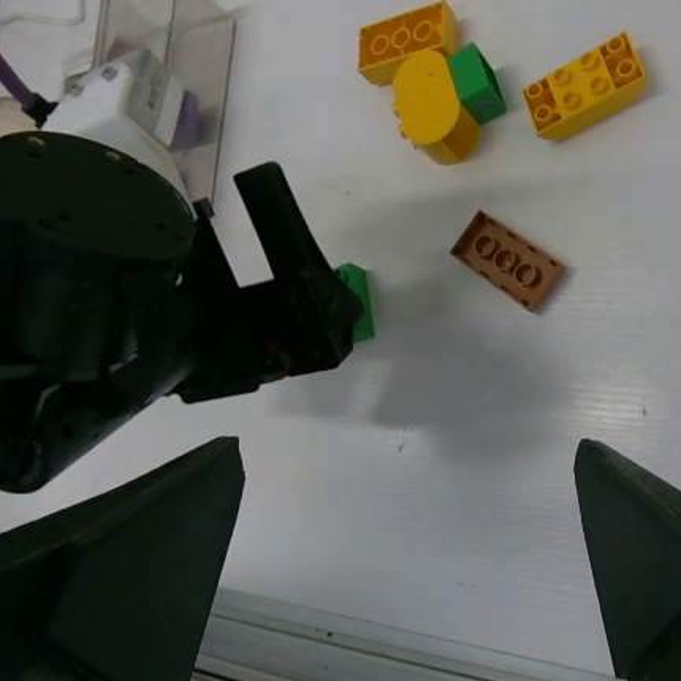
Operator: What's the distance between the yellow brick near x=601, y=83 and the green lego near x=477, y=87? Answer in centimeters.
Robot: Approx. 6.9 cm.
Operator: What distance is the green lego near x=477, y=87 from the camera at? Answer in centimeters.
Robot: Approx. 35.5 cm.
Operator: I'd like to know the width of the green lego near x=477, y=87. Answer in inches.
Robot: Approx. 0.9 in.
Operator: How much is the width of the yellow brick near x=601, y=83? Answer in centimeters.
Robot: Approx. 3.5 cm.
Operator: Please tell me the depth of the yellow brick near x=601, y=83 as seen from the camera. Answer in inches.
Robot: Approx. 13.2 in.
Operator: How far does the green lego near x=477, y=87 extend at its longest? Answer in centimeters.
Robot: Approx. 4.2 cm.
